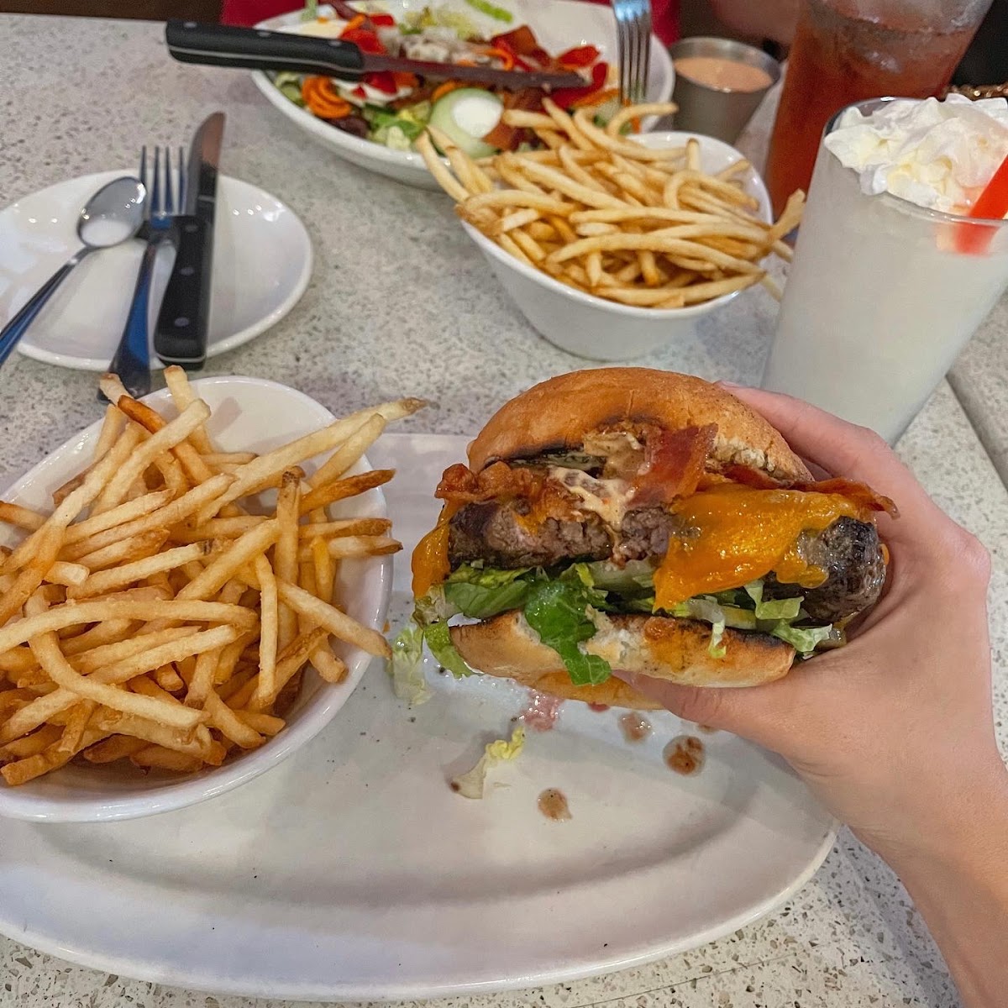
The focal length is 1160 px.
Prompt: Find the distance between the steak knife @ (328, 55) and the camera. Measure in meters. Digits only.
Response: 0.51

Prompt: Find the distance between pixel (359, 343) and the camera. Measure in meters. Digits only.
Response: 0.48

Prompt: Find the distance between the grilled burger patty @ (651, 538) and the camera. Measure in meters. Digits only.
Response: 0.30

